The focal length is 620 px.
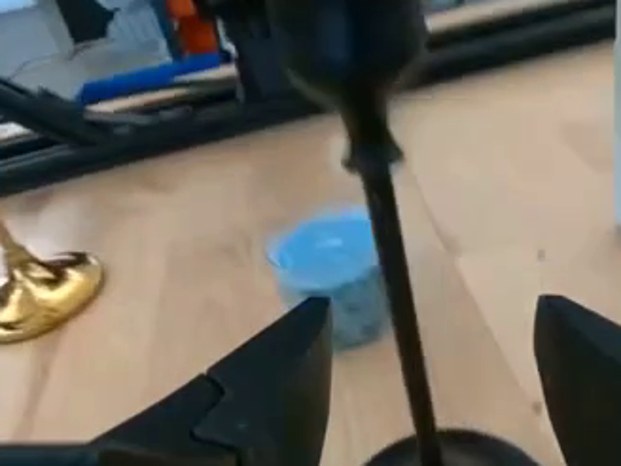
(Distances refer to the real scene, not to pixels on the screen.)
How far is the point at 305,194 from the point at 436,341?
149 millimetres

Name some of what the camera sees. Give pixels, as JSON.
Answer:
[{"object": "stem", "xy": [411, 345]}]

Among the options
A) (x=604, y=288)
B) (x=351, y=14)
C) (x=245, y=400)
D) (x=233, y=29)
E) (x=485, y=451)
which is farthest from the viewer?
(x=233, y=29)

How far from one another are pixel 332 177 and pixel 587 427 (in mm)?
297

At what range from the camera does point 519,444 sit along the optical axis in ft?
0.629

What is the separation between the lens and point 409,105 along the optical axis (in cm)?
43.2

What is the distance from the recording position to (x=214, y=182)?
0.405 m

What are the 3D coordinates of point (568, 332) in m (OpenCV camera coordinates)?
(0.038, 0.015, 0.087)

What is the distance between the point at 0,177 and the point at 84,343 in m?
0.222

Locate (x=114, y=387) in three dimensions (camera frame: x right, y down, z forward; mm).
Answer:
(-80, 64, 265)

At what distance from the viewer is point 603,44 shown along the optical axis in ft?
1.448

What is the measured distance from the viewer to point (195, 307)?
0.297 metres

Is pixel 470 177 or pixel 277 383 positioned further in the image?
pixel 470 177

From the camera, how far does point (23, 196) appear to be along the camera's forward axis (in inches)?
18.21

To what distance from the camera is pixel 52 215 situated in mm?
423

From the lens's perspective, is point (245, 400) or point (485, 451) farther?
point (485, 451)

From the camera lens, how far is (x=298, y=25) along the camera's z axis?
0.094 metres

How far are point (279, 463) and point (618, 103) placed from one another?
22.0cm
